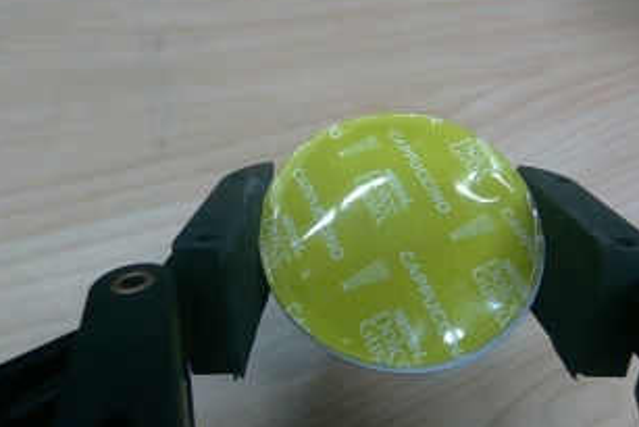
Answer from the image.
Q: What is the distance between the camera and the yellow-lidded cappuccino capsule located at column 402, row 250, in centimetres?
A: It's roughly 7.1 centimeters from the lens.
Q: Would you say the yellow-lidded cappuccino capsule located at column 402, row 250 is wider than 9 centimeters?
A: No
